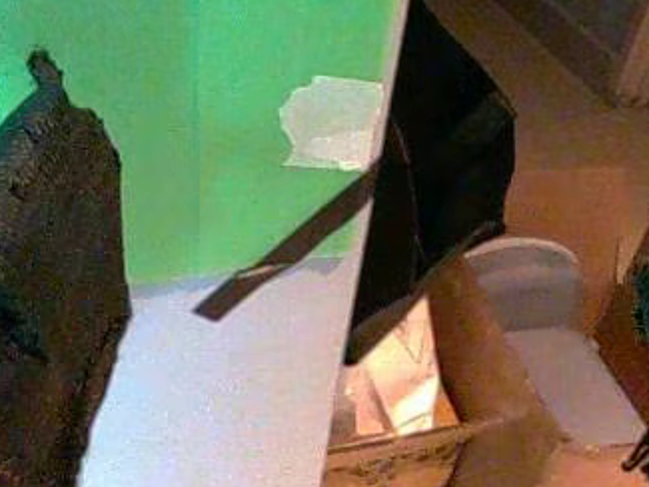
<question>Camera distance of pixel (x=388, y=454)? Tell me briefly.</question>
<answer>Pixel (x=388, y=454) sits about 31.5 inches away.</answer>
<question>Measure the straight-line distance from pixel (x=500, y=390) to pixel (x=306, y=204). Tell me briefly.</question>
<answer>Close to 19.2 inches.</answer>
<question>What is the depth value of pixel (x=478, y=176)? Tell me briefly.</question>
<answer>It's roughly 20.4 inches from the lens.</answer>
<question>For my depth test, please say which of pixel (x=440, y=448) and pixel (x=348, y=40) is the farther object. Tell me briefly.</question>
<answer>I'd go with pixel (x=440, y=448).</answer>
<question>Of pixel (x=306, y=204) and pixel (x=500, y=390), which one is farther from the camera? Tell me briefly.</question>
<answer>It would be pixel (x=500, y=390).</answer>
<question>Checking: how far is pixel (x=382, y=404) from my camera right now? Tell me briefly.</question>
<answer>It's about 31.3 inches away.</answer>
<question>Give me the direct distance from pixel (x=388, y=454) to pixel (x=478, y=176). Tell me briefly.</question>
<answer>Around 14.9 inches.</answer>
